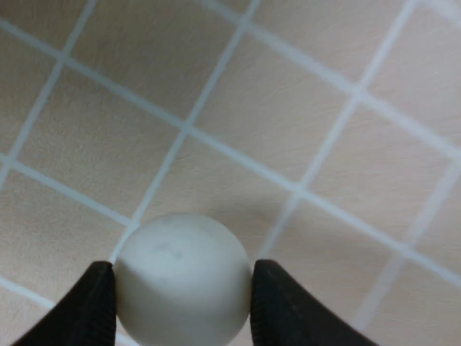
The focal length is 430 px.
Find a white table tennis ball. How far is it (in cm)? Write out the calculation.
Position in the image: (182, 269)
Edge pixels: (115, 279), (250, 279)
Size in the image = 250 - 115 = 135 px
Physical size: about 3.4 cm
Distance = focal length * physical size / size in the image = 430 * 3.4 / 135 = 10.8 cm
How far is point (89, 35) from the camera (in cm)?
15.2
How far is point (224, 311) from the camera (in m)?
0.105
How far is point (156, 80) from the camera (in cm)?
15.6
